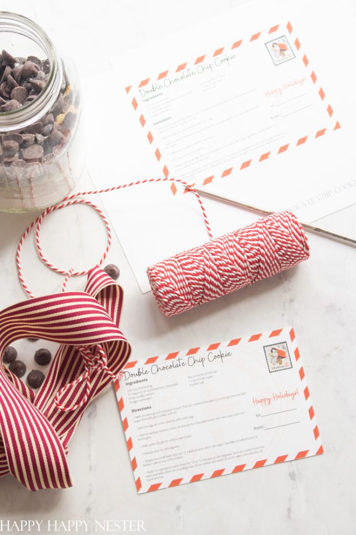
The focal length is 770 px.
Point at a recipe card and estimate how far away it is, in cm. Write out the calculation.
Location: (216, 410)
Edge pixels: (125, 431), (308, 388)
Apparent size = √((308 - 125)² + (431 - 388)²) = 188 px
Actual size ≈ 13.3 cm
Depth = focal length × actual size / apparent size = 770 × 13.3 / 188 = 54.5 cm
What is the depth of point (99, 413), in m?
0.55
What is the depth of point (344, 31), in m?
0.58
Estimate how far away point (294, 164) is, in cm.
57.2
